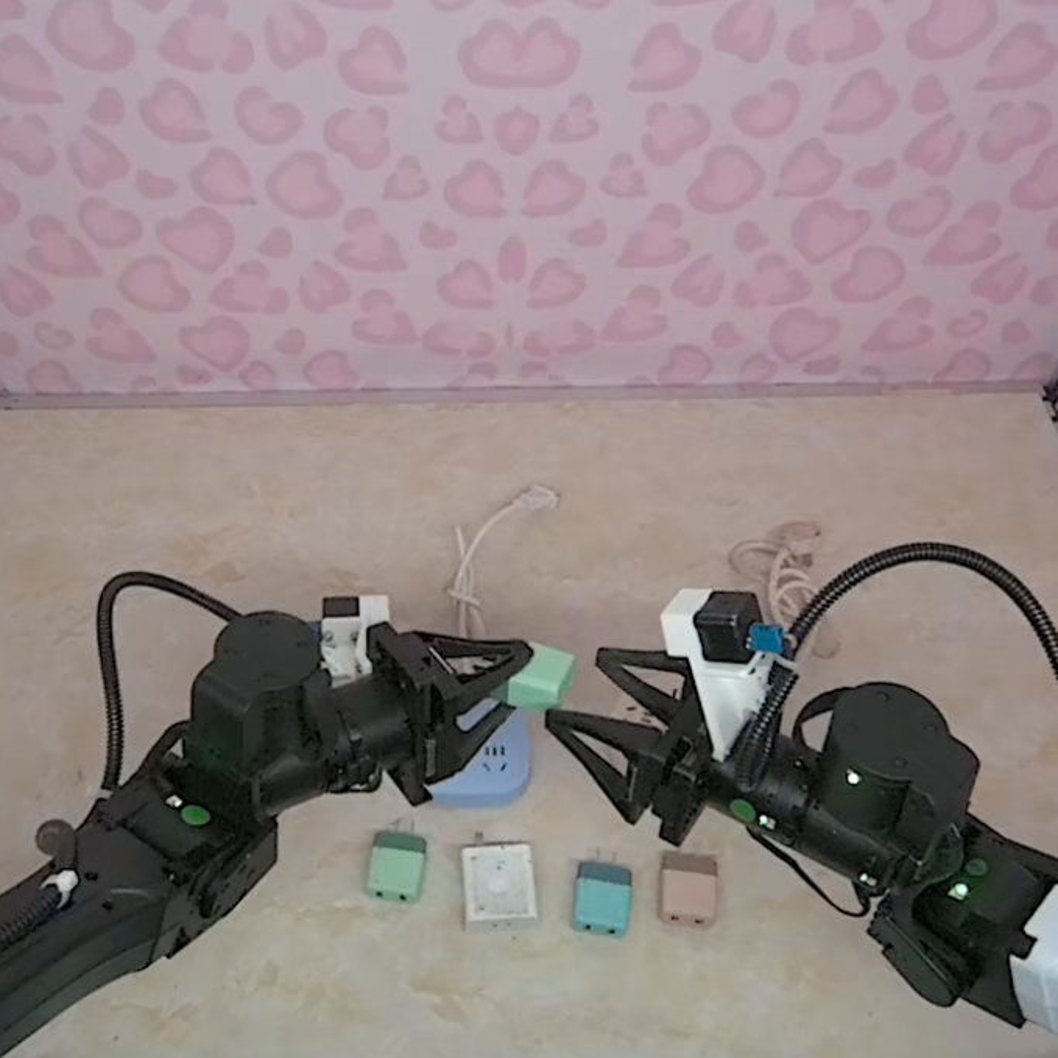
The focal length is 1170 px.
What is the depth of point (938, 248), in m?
1.129
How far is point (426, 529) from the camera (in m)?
1.126
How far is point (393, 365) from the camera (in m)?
1.236
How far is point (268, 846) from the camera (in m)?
0.622
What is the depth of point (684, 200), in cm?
109.3
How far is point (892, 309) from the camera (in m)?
1.192
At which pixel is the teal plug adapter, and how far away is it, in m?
(602, 901), 0.872 m
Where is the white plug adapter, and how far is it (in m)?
(502, 887), 0.871 m
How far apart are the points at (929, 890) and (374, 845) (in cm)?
43.0
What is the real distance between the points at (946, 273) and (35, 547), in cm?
93.2
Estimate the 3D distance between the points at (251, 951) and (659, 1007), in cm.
30.3
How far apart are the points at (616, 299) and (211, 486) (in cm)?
44.7
